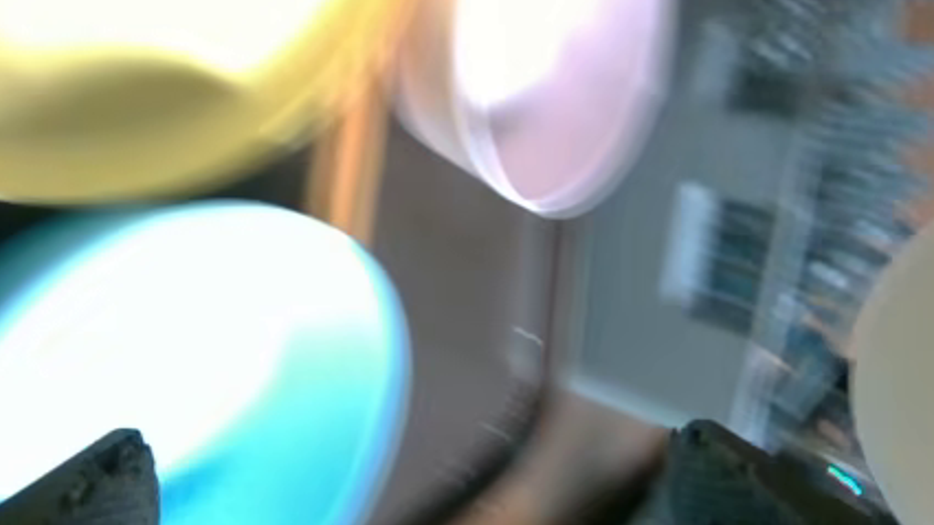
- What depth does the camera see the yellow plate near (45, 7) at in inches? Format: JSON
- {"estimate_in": 6.1}
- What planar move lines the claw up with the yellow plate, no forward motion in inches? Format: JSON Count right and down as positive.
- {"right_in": -3.1, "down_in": -1.7}
